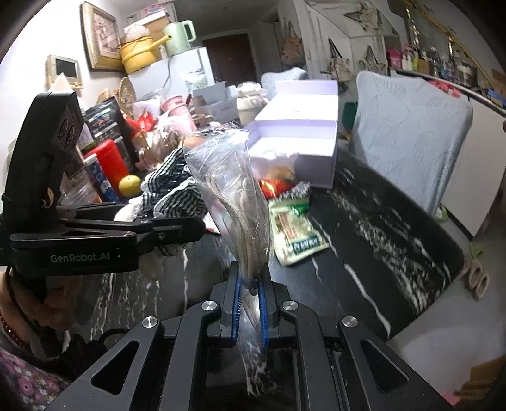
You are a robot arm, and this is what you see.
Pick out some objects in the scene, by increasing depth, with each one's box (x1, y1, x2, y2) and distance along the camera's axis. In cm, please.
black white checkered cloth: [141, 148, 207, 218], 15.6 cm
green snack packet: [269, 195, 329, 266], 21.9 cm
red bottle: [85, 140, 129, 197], 36.7 cm
yellow lemon: [119, 175, 141, 197], 38.9 cm
lavender box: [244, 80, 338, 188], 43.8 cm
chair with grey cover: [261, 67, 309, 101], 83.5 cm

